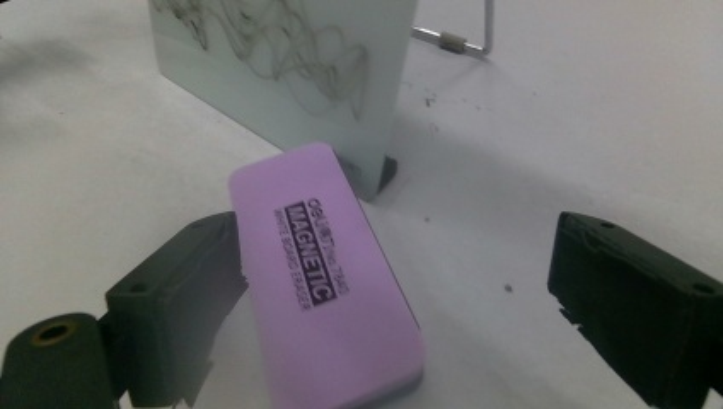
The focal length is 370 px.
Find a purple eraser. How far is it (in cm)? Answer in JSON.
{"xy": [341, 350], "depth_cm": 11.6}
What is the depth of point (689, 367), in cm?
6.2
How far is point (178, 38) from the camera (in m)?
0.245
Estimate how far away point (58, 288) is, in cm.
17.4
